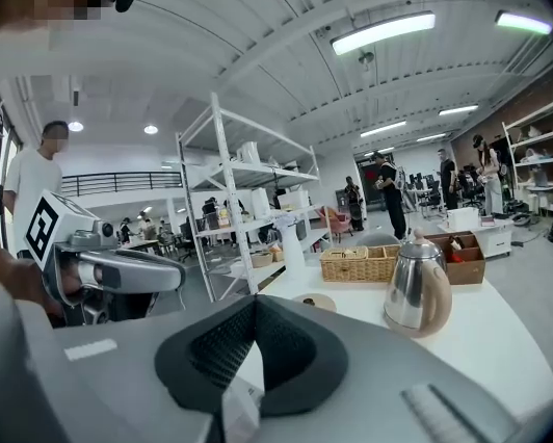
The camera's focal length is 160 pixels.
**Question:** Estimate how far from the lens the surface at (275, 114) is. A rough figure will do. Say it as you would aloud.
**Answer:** two hundred seventy-six centimetres

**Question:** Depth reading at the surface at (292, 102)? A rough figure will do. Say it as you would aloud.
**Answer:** two hundred forty-seven centimetres

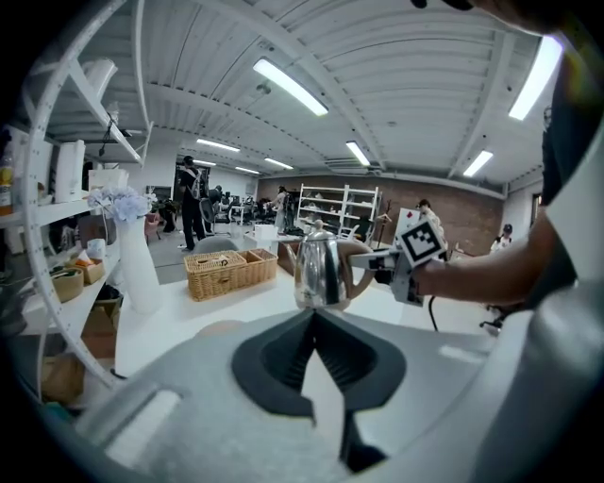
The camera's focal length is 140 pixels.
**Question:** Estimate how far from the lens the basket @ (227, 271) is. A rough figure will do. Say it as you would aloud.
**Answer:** thirty-nine centimetres

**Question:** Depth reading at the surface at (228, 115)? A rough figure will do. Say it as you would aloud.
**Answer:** two hundred ten centimetres

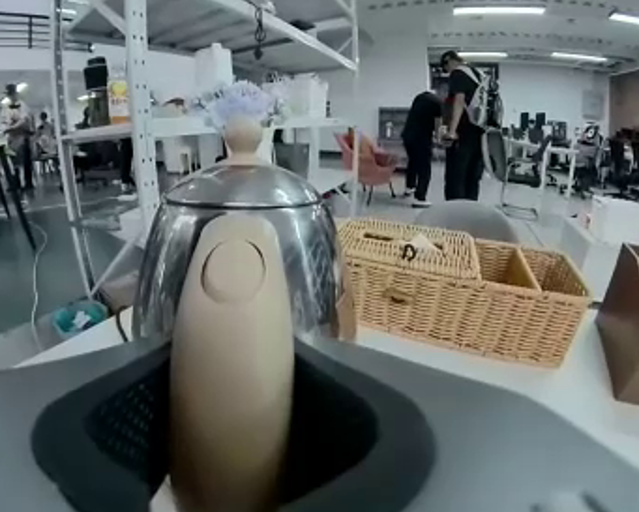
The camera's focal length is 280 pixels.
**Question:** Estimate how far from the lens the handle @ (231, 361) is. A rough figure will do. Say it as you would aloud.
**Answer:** eight centimetres

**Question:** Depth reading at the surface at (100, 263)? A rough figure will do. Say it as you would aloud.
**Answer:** one hundred forty-six centimetres

